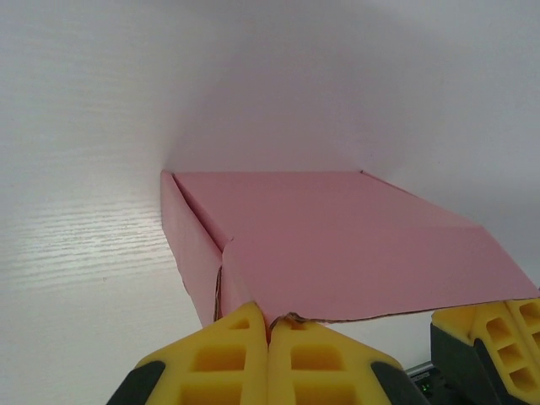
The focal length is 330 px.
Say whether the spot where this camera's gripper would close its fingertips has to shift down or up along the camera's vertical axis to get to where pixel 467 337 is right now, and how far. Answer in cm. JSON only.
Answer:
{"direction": "down", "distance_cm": 3.5}

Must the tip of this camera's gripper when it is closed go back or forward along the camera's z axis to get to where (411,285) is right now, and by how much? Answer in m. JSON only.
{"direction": "forward", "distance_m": 0.021}

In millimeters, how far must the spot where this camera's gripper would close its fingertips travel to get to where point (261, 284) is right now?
12

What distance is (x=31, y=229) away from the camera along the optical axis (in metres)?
0.171

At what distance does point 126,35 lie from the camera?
15.3 cm

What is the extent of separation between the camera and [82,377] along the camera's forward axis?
22.4 cm

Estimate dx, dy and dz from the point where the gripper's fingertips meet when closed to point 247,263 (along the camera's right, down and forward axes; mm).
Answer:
(-8, -15, 11)

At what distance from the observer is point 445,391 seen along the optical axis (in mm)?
191

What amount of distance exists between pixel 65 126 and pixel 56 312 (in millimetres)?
112

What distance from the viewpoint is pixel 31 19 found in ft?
0.445

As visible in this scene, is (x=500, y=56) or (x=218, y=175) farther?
(x=500, y=56)

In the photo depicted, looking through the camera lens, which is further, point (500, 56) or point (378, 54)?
point (500, 56)

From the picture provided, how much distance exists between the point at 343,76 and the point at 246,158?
8.4cm

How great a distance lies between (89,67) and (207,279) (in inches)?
4.39

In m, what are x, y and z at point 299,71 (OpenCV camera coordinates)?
(0.020, -0.080, 0.201)

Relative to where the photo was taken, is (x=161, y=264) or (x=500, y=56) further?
(x=500, y=56)

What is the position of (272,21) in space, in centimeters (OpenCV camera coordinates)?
(0.3, -9.9, 18.0)

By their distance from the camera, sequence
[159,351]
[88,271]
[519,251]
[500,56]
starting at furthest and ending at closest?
[519,251]
[500,56]
[88,271]
[159,351]

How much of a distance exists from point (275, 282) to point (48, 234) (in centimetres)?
14.3

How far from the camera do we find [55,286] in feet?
0.616

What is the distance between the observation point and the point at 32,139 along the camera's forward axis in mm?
154

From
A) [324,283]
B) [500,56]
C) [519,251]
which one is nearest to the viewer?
[324,283]

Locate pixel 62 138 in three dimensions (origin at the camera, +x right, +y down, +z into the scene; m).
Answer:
(-0.100, -0.031, 0.159)

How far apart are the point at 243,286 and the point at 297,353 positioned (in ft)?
0.099

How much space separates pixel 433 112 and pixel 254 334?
26.6cm

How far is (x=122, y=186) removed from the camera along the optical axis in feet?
0.602

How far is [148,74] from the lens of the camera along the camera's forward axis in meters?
0.164
